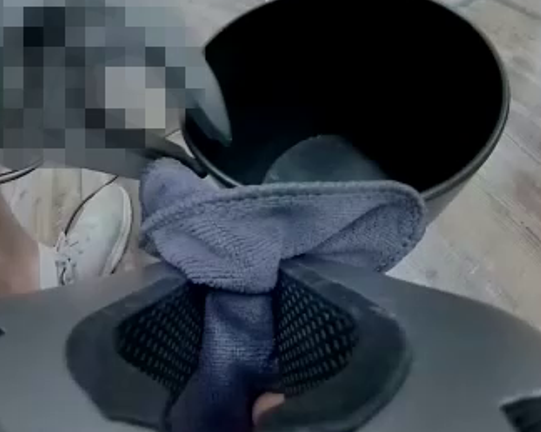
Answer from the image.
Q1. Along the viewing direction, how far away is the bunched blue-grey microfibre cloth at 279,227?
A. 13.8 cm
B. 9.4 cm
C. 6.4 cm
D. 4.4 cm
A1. B

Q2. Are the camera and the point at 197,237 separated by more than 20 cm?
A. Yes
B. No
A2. B

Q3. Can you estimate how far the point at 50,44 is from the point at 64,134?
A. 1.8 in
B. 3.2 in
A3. A

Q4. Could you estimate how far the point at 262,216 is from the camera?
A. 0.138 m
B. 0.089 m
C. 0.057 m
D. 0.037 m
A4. B

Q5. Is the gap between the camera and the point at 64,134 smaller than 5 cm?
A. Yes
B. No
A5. B

